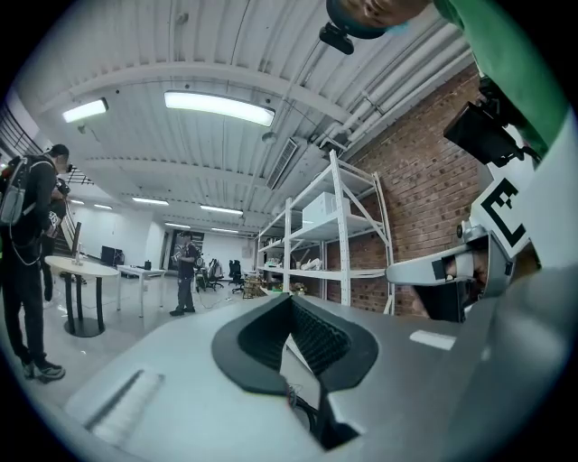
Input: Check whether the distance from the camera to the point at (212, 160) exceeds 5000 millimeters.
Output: no
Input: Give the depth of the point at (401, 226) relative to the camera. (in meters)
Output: The depth is 1.028 meters.
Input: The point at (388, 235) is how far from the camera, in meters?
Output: It's 1.054 meters away.
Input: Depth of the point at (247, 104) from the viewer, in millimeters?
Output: It's 1031 millimeters away.
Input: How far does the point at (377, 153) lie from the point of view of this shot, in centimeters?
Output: 130.1 centimeters.
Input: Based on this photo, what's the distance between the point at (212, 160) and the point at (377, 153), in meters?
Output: roughly 2.760 meters
